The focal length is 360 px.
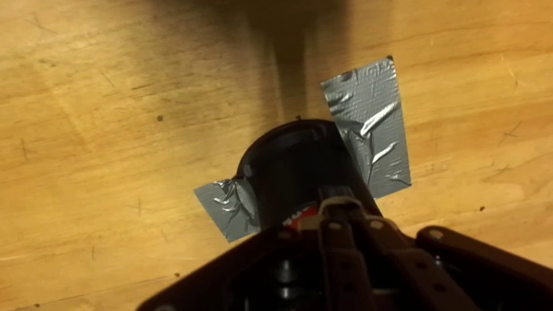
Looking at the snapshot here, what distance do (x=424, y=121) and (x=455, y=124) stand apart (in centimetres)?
2.6

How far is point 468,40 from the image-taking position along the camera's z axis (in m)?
0.231

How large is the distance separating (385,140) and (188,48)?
0.156 metres

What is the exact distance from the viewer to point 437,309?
0.251ft

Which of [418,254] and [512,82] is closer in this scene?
[418,254]

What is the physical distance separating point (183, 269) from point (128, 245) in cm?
5.9

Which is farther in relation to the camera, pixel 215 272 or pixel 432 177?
pixel 432 177

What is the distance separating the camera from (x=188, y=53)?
209mm

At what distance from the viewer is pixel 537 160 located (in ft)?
1.025

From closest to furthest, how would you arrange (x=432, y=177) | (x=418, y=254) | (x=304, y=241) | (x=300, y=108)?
(x=418, y=254), (x=304, y=241), (x=300, y=108), (x=432, y=177)

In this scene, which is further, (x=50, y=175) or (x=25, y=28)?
(x=50, y=175)

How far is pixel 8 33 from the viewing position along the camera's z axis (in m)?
0.187

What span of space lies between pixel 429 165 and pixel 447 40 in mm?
107

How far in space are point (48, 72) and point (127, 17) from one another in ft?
0.190

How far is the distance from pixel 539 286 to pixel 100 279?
0.340m

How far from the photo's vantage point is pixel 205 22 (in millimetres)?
199

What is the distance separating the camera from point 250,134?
0.824 feet

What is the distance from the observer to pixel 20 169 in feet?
0.791

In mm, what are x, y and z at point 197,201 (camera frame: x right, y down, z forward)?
(-63, 36, 285)

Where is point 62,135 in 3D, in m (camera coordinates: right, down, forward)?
(-0.138, -0.013, 0.230)

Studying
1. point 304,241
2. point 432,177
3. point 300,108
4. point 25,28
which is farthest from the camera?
point 432,177

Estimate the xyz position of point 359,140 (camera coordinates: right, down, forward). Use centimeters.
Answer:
(6.1, -1.1, 26.7)

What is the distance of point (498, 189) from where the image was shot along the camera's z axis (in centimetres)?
32.9
